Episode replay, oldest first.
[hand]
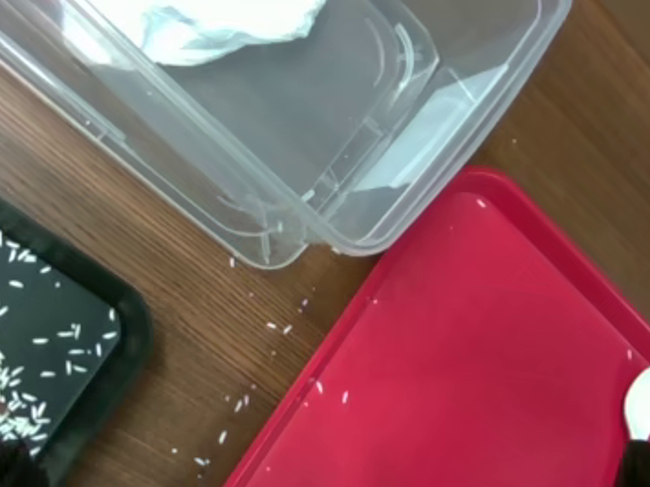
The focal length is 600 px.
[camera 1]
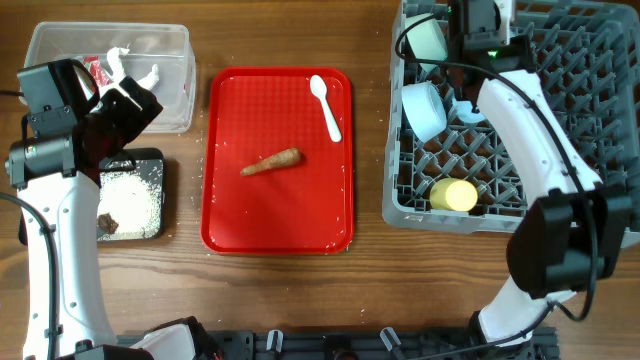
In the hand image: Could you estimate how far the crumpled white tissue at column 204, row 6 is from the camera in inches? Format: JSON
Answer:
{"answer_in": 12.0}
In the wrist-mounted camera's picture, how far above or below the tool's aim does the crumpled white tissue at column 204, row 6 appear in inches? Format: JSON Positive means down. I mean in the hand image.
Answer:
{"down_in": -2.2}
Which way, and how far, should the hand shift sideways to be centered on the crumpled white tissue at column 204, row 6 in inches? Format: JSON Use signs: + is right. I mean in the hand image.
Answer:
{"right_in": -2.6}
